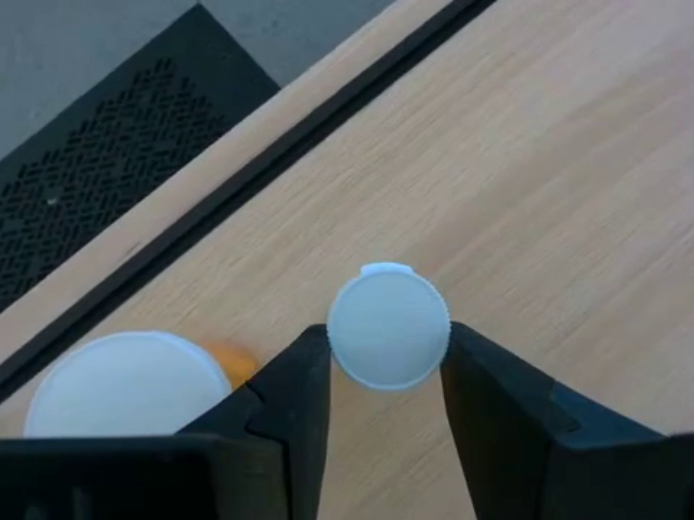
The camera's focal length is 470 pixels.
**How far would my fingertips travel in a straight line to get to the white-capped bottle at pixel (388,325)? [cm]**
The gap is 1.5 cm.

